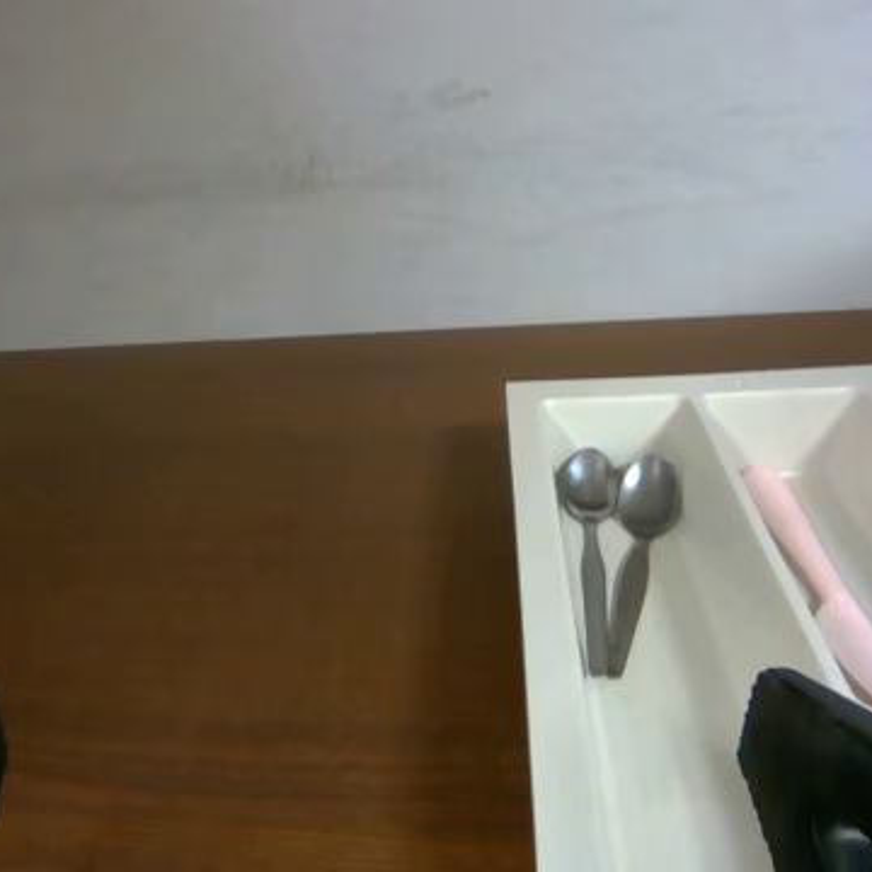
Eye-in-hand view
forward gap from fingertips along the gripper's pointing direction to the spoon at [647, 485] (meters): 0.270
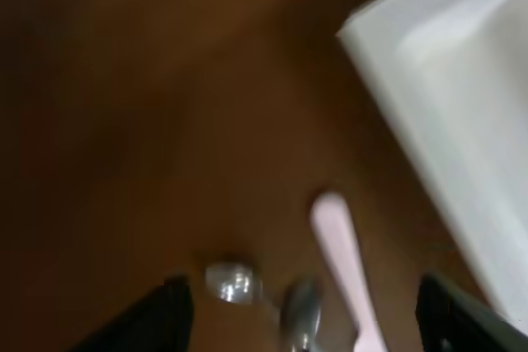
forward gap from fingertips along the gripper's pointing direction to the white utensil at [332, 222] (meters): 0.124
